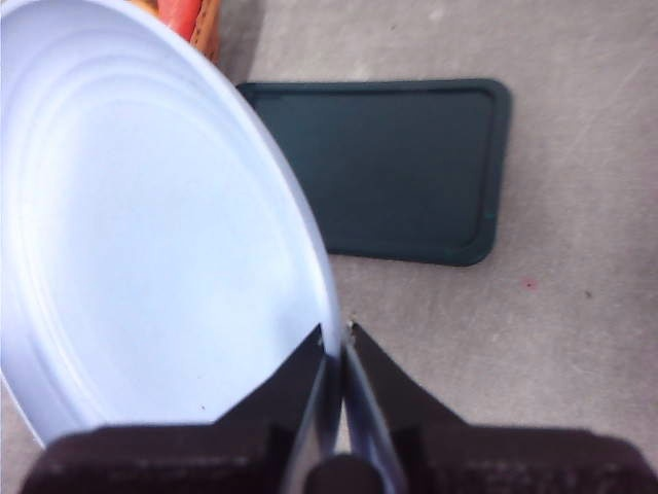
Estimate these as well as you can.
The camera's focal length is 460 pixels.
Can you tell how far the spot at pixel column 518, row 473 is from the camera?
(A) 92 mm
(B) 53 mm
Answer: (B) 53 mm
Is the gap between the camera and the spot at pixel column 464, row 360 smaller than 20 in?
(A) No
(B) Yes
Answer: (B) Yes
